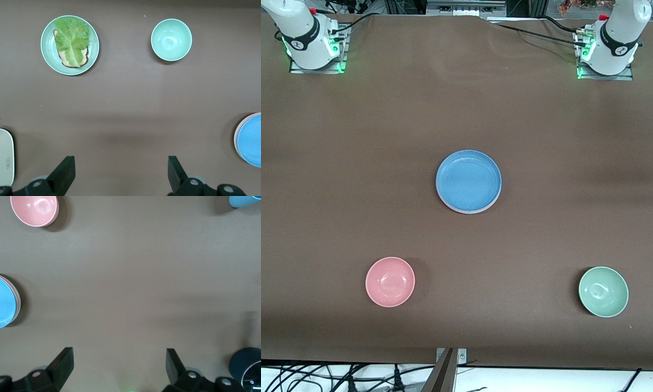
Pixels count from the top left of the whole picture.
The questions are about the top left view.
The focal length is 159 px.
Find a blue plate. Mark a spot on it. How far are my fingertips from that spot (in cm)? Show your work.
Where the fingertips would meet: at (121, 159), depth ≈ 16.4 cm
Blue plate: at (251, 138), depth ≈ 59.1 cm
Ahead = object depth - fingertip depth = 59.1 - 16.4 = 42.7 cm
Right of the fingertips ≈ 46.0 cm
Down from the fingertips ≈ 8.6 cm
Distance = sqrt(ahead^2 + right^2 + down^2) = sqrt(42.7^2 + 46.0^2 + 8.6^2) = 63.4 cm
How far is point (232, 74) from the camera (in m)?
0.58
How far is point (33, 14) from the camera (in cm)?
55.3
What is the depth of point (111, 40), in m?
0.56
